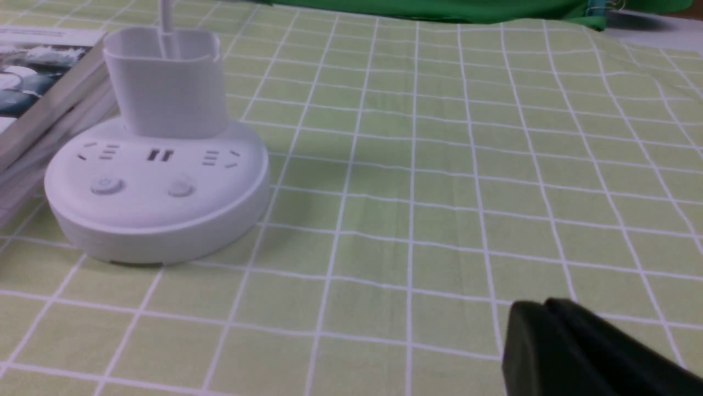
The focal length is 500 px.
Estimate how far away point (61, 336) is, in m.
0.25
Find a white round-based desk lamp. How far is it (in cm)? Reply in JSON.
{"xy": [157, 179], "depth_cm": 30.1}
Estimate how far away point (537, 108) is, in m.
0.46
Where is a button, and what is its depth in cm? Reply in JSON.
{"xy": [106, 185], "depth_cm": 29.1}
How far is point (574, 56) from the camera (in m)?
0.53
